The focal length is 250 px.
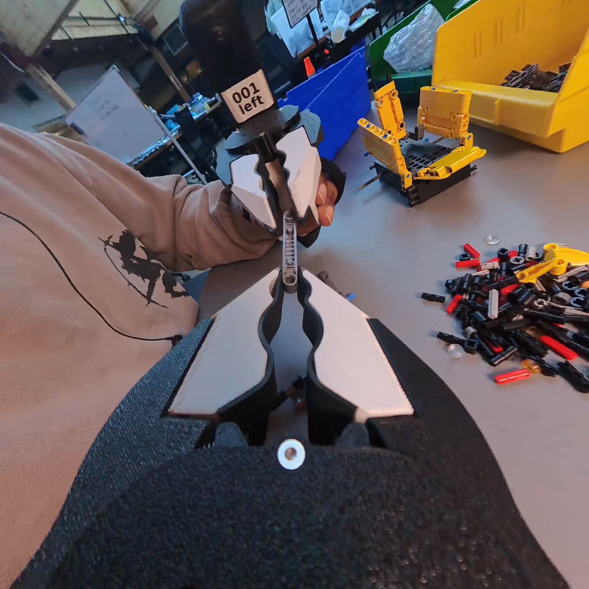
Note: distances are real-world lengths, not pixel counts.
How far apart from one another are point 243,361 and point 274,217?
0.326ft

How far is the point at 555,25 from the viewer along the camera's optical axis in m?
0.296

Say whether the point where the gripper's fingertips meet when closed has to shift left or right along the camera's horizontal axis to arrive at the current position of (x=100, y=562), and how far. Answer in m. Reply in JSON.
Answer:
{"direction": "left", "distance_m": 0.030}

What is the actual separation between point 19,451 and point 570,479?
31.0cm

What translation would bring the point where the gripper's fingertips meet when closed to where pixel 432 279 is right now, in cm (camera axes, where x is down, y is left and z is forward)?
(0.2, -11.4, 5.2)

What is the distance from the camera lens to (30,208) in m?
0.246

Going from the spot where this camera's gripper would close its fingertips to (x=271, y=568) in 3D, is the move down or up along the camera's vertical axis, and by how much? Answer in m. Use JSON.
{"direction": "down", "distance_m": 0.057}

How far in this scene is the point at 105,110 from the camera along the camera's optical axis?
247.8cm

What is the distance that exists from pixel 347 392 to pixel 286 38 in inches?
125.13

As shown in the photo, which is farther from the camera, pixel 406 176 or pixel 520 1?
pixel 520 1

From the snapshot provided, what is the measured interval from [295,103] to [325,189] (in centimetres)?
54.7

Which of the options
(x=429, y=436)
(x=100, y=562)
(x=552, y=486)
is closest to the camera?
(x=100, y=562)

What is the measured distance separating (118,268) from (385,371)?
325mm

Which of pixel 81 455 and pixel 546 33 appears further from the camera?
pixel 546 33

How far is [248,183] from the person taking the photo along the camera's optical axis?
17.5 centimetres

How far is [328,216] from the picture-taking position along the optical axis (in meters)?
0.238

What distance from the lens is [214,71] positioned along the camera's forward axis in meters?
0.195

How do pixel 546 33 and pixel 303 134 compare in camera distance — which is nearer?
pixel 303 134

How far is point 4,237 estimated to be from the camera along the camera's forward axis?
0.217 m

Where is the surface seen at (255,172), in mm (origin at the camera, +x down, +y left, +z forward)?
(-90, 29, 182)

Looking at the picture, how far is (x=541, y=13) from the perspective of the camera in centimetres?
28.9

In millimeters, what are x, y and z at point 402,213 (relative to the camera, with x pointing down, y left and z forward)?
(-90, -121, 276)

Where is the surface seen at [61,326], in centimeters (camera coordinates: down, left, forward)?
(2.8, 20.7, 21.9)

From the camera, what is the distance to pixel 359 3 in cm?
191.7

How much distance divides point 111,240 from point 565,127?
469 millimetres

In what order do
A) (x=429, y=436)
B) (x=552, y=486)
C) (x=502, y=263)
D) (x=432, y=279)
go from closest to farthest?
1. (x=429, y=436)
2. (x=552, y=486)
3. (x=502, y=263)
4. (x=432, y=279)

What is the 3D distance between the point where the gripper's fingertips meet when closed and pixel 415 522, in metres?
0.124
